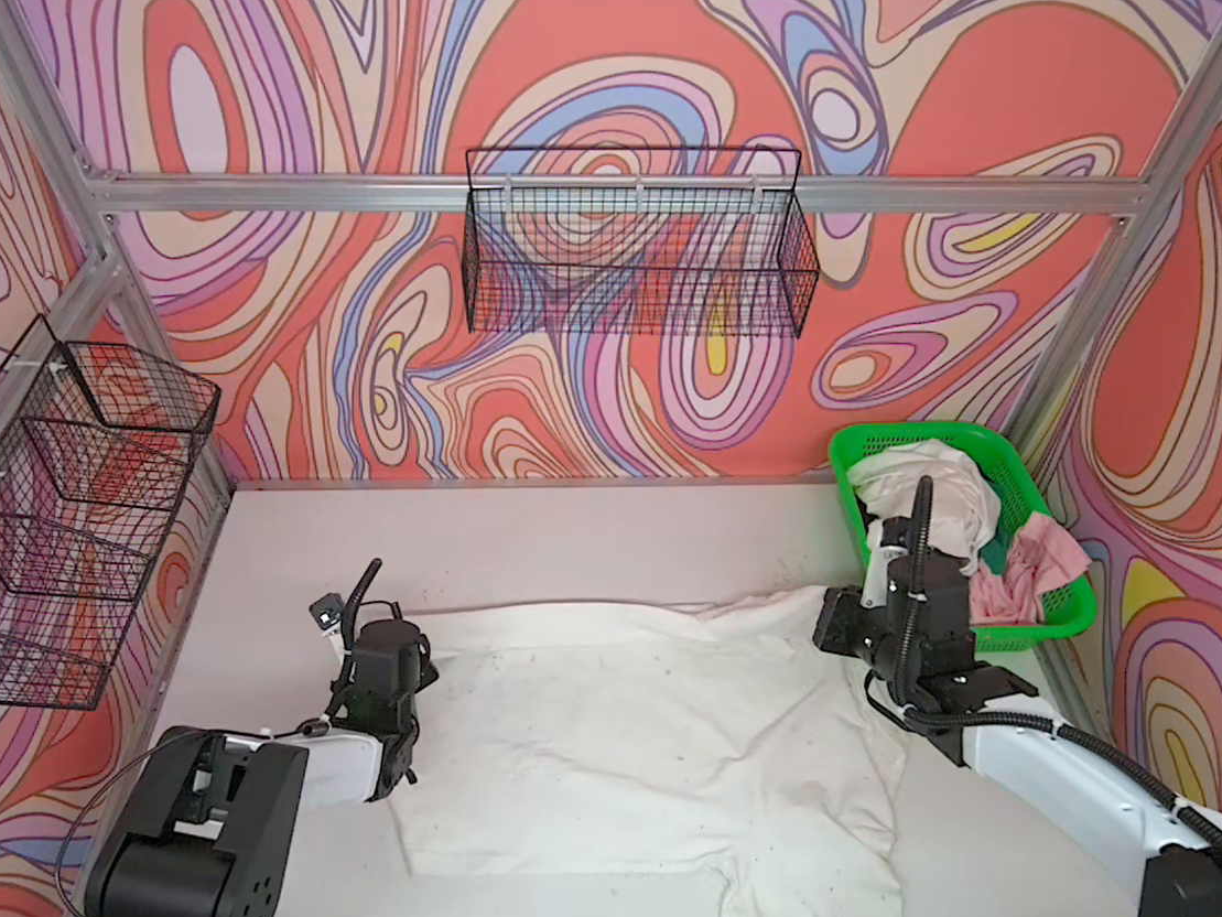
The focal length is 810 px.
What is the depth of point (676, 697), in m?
0.998
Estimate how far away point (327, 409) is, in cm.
117.5
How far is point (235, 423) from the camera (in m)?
1.186
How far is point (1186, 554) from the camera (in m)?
0.887
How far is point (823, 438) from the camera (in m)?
1.191
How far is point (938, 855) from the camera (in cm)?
87.2
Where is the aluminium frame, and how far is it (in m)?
(1133, 200), 0.937 m
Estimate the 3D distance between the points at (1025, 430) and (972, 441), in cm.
7.4
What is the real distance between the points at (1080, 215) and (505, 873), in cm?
102.3
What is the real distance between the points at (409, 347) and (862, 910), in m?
0.883
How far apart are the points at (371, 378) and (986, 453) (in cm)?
89.3
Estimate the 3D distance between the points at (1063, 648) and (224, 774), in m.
1.072
